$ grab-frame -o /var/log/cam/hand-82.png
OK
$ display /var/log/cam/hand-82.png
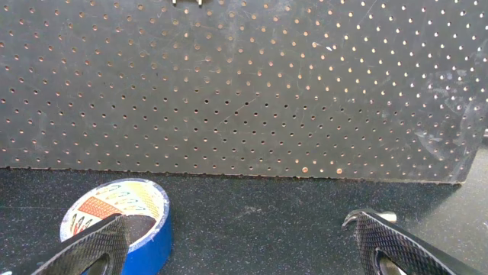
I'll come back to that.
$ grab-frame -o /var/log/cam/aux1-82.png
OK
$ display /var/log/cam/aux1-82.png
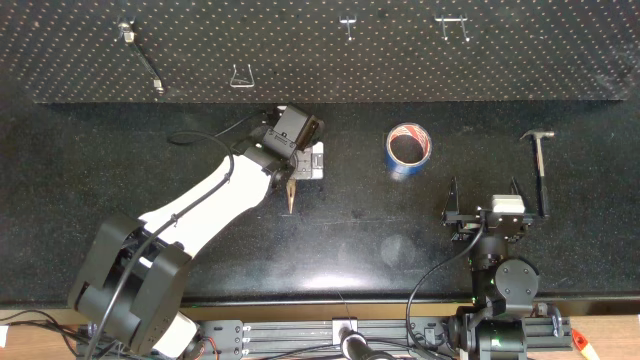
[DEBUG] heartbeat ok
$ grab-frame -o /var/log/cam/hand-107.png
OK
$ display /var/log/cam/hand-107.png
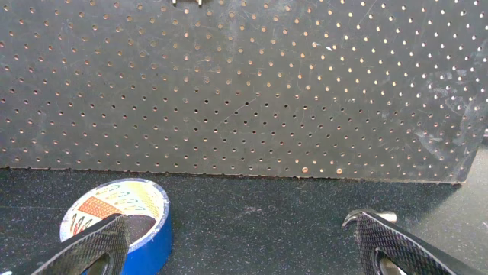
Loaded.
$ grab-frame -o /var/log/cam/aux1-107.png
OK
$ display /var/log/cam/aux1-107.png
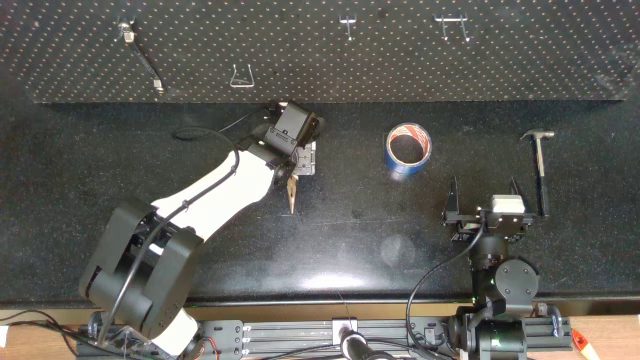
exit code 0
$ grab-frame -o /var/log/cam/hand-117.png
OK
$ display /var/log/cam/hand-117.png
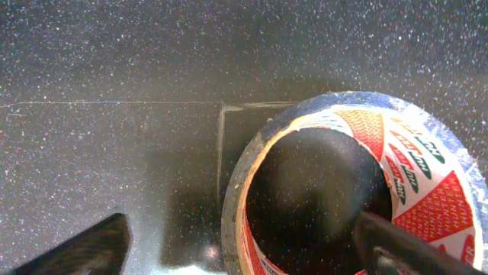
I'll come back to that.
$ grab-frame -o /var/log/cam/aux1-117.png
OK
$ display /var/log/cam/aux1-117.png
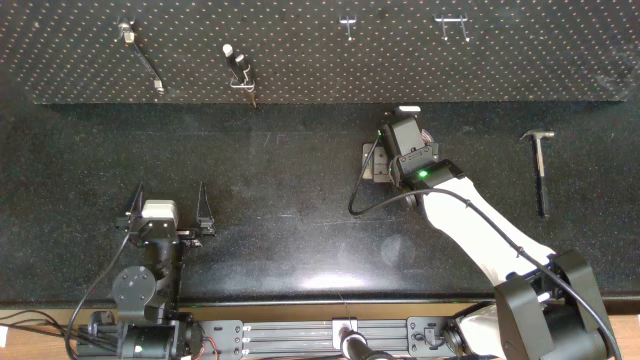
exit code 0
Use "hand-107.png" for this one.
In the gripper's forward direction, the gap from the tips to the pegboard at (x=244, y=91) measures 23.1 centimetres.
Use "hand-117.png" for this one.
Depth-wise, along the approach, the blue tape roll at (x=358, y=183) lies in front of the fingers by 3.1 centimetres.
